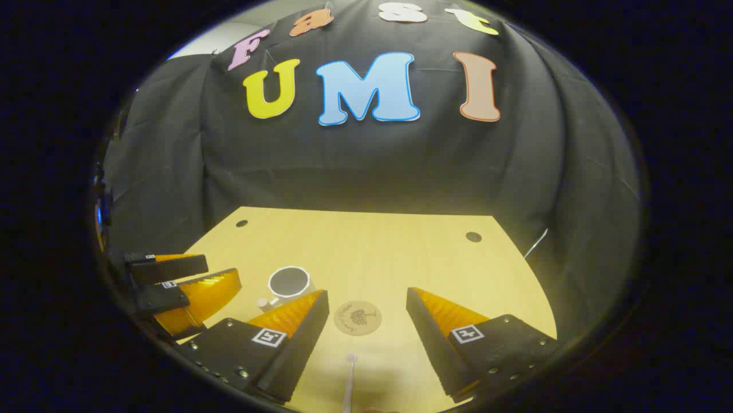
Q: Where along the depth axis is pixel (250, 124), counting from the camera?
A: 56.2 centimeters
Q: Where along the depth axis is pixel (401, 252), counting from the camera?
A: 46.8 centimeters
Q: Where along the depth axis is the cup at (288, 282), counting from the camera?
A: 29.9 centimeters
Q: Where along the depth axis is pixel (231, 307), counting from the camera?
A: 27.8 centimeters
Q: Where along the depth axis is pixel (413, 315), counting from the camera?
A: 12.0 centimeters
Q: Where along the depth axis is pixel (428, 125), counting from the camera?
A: 49.9 centimeters
